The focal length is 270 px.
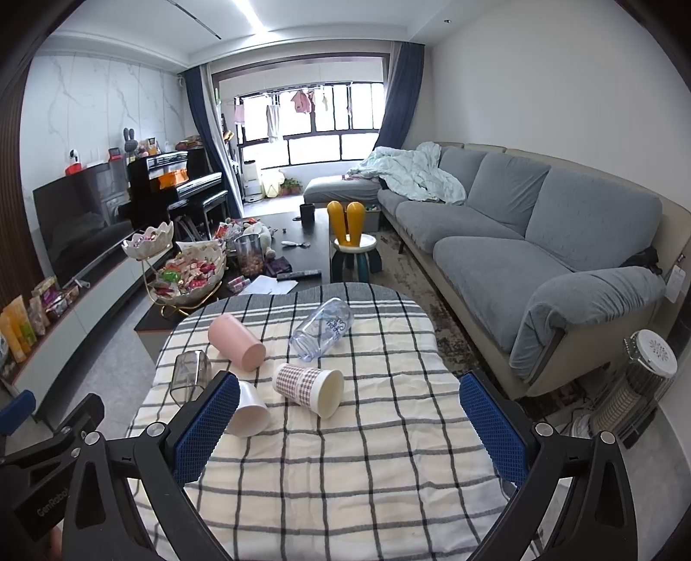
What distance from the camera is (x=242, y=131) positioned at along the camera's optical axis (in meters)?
3.621

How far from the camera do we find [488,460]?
0.273 meters

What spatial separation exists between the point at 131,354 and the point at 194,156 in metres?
2.689

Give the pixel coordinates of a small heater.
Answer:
[639,384]

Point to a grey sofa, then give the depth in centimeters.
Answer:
[540, 250], 104.6 centimeters

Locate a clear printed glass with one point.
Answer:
[322, 328]

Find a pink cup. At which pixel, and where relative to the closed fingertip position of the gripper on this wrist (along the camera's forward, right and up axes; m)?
[236, 341], offset (0.295, -0.194, -0.040)

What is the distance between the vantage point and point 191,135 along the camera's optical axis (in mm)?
2620

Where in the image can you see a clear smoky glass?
(189, 373)

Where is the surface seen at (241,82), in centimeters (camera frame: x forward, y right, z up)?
(283.3, -165.9, 329.5)

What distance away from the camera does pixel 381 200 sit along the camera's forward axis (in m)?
2.236

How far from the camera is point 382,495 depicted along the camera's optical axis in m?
0.255

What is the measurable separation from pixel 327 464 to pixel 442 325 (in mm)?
1095

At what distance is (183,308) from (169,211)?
6.134 feet

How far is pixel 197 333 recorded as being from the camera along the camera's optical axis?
527 millimetres

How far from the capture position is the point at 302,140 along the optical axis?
4016mm

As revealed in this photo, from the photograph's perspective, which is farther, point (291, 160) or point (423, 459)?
point (291, 160)

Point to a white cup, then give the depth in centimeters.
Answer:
(251, 414), 31.5 centimeters

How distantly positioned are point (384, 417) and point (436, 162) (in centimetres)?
256.9

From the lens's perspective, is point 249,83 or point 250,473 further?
point 249,83

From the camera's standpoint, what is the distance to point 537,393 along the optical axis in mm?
582

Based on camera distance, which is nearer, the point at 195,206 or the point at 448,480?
the point at 448,480

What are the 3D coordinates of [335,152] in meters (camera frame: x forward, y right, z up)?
(4.215, -0.238, 2.567)
